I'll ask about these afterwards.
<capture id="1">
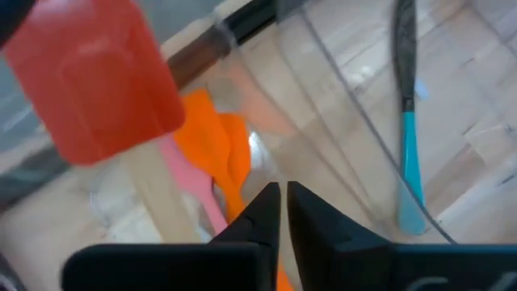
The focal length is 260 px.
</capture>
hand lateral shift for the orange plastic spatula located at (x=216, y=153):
left by 2 in
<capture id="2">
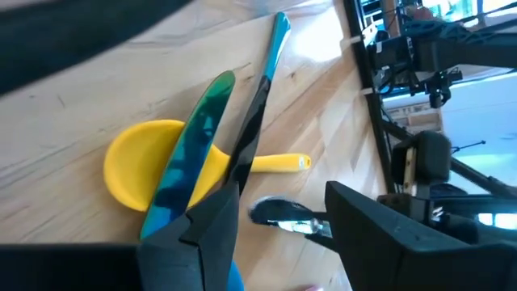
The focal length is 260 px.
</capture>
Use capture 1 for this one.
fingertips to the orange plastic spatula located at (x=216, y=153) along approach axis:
4 in
